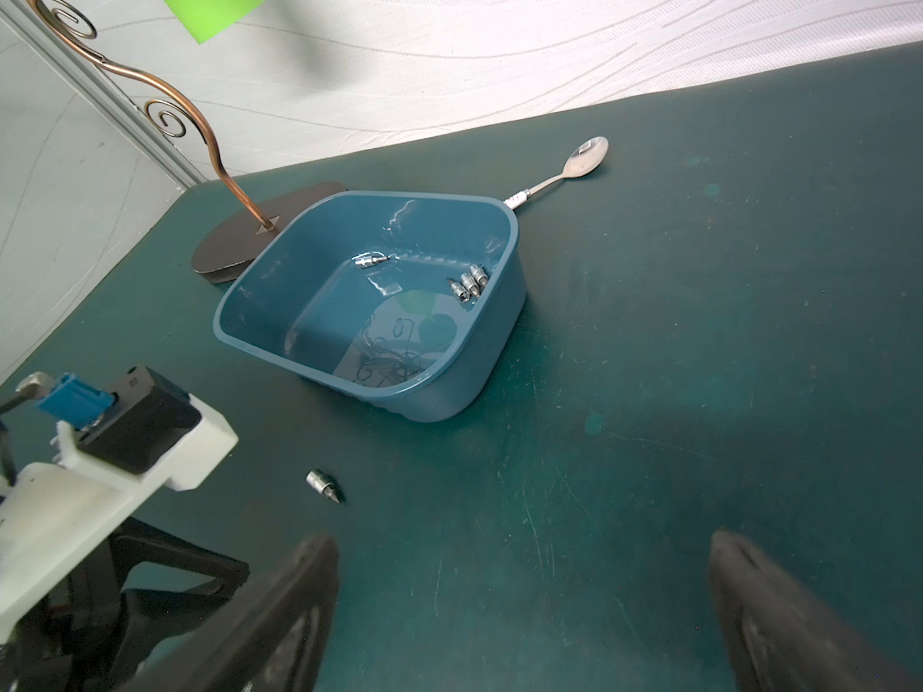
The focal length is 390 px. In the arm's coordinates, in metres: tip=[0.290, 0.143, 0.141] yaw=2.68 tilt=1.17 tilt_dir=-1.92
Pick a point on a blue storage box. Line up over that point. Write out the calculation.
Blue storage box: pixel (375, 330)
Spot straight below the gripper: (583, 625)
Offset right in the image ≈ -0.161 m
Offset up in the image ≈ 0.208 m
Image right, in the arm's axes = (cos(yaw), sin(yaw)) = (cos(2.68), sin(2.68)) = (-0.895, 0.445)
Image up, in the arm's axes = (-sin(yaw), cos(yaw)) = (-0.445, -0.895)
Move = offset right × image right + offset up × image up = -0.161 × (-0.895, 0.445) + 0.208 × (-0.445, -0.895) = (0.052, -0.258) m
Goal = tip + move = (0.290, 0.143) + (0.052, -0.258) = (0.342, -0.115) m
Length of the move = √(0.052² + (-0.258)²) = 0.263 m
Already lined up (within 0.02 m)? 0.263 ≥ 0.02, so no
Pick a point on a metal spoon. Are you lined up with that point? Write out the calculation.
Metal spoon: pixel (591, 152)
Spot straight below the gripper: (583, 625)
Offset right in the image ≈ 0.054 m
Offset up in the image ≈ 0.370 m
Image right, in the arm's axes = (cos(yaw), sin(yaw)) = (cos(2.68), sin(2.68)) = (-0.895, 0.445)
Image up, in the arm's axes = (-sin(yaw), cos(yaw)) = (-0.445, -0.895)
Move = offset right × image right + offset up × image up = 0.054 × (-0.895, 0.445) + 0.370 × (-0.445, -0.895) = (-0.213, -0.307) m
Goal = tip + move = (0.290, 0.143) + (-0.213, -0.307) = (0.077, -0.164) m
Length of the move = √((-0.213)² + (-0.307)²) = 0.374 m
Lined up (within 0.02 m)? 0.374 ≥ 0.02, so no
